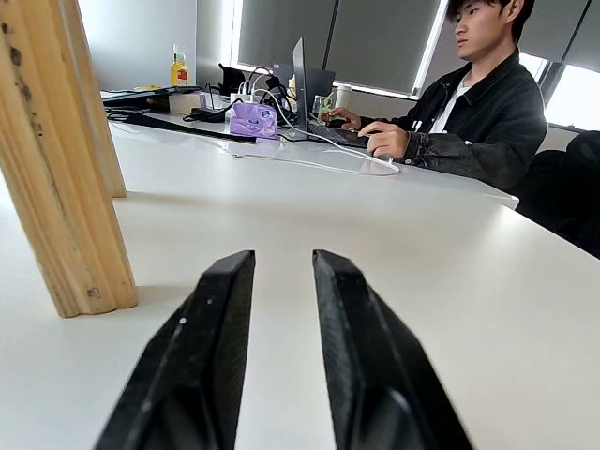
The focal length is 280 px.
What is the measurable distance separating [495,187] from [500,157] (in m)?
0.070

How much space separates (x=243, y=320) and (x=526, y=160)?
0.841 meters

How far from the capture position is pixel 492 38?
775 mm

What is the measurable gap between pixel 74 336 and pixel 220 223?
0.143 metres

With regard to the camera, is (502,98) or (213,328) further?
(502,98)

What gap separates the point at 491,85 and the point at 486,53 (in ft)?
0.365

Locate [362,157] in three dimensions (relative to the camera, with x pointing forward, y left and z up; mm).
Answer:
(685, -164, 201)

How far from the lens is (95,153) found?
0.403 feet

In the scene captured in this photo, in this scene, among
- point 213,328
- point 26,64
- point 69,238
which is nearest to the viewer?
point 213,328

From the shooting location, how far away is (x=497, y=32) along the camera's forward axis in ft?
2.520

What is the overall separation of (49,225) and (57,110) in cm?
4.9

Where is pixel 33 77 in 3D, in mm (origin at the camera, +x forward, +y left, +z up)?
(102, 96, 60)

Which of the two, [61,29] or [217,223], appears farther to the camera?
[217,223]

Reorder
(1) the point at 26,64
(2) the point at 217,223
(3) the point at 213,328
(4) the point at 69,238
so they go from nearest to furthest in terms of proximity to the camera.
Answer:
(3) the point at 213,328
(1) the point at 26,64
(4) the point at 69,238
(2) the point at 217,223

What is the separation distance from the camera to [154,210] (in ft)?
0.849

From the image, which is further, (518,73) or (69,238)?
(518,73)

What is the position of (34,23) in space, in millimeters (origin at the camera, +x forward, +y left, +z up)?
(96, 91, 76)

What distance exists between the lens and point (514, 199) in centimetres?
54.0

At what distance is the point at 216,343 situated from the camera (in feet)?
0.199

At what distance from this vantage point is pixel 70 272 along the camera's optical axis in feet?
0.447

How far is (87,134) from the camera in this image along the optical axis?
11.8 cm

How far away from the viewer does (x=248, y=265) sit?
0.314ft

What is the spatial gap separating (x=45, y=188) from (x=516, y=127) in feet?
2.918
